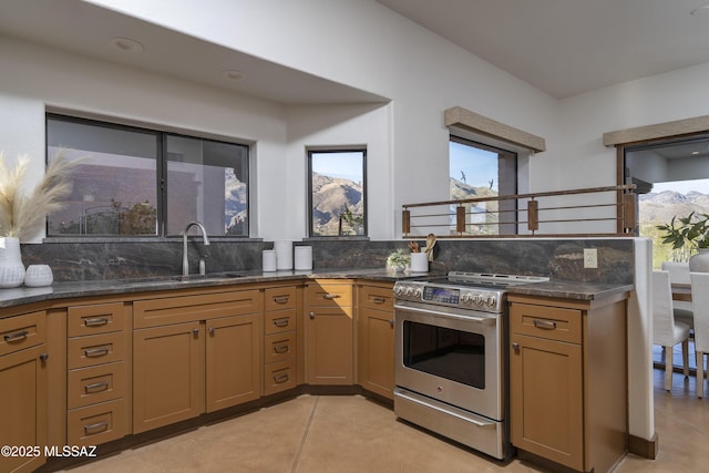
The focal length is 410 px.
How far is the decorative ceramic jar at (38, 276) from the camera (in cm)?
229.7
